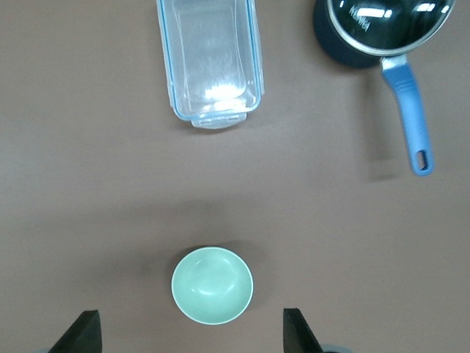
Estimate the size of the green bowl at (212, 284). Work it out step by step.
Actual span: about 13.7 cm
Opposite edges: (171, 285), (252, 285)
Apparent span = 252 - 171 = 81 px
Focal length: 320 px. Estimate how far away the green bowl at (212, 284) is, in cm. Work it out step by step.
Distance = focal length * actual span / apparent span = 320 * 13.7 / 81 = 54.1 cm
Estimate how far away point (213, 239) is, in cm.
56.1
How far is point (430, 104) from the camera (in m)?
0.516
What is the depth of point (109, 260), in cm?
57.2
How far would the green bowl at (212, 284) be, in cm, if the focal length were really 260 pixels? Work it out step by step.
Distance = focal length * actual span / apparent span = 260 * 13.7 / 81 = 44.0 cm
